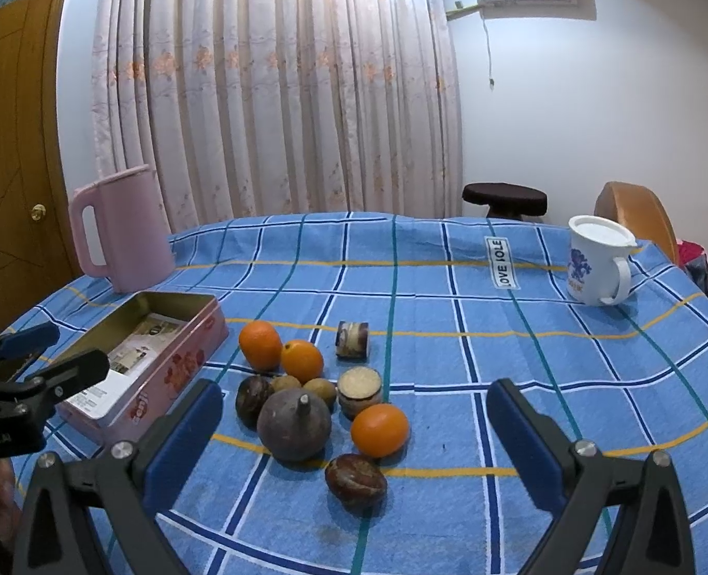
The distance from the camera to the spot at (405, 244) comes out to 18.3 in.
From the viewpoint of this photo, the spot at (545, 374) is 9.4 in away.
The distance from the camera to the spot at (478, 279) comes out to 16.2 in.
